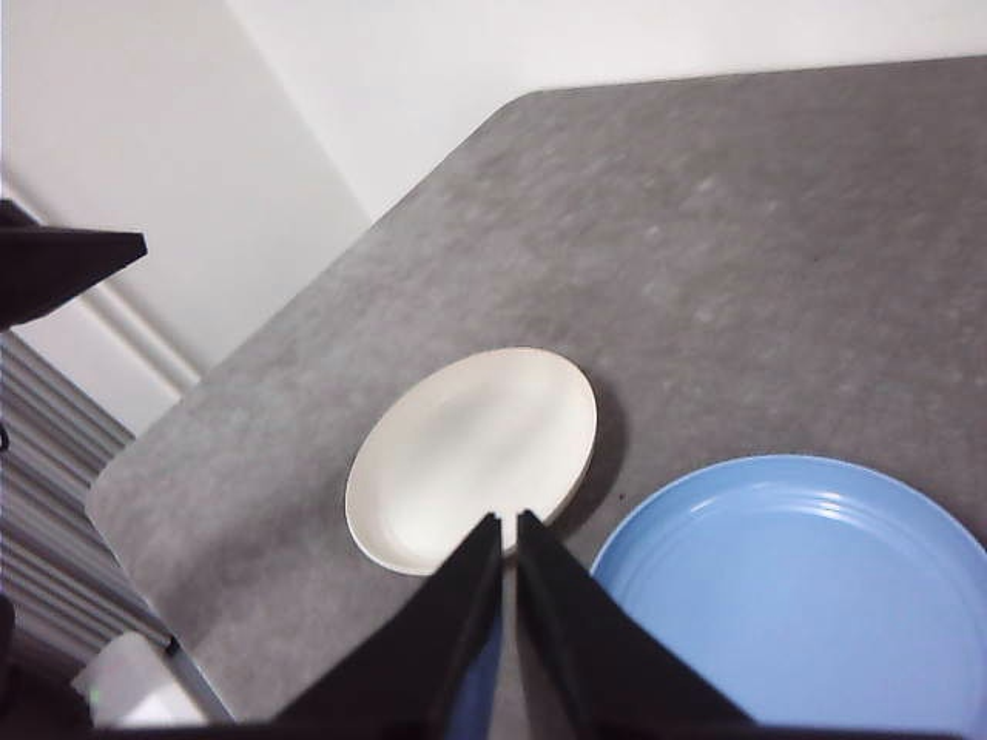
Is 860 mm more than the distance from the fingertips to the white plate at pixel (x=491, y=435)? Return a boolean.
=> True
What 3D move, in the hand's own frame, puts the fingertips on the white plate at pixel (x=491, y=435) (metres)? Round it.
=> The gripper should go 0.01 m left, 0.17 m down and 0.37 m forward.
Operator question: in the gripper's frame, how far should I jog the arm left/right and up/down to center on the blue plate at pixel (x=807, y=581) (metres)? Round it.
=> In the gripper's frame, pointing the fingers straight at the blue plate at pixel (x=807, y=581) calls for a shift of 0.16 m right and 0.16 m down.
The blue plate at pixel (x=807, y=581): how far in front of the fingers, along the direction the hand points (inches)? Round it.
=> Estimated 8 in.
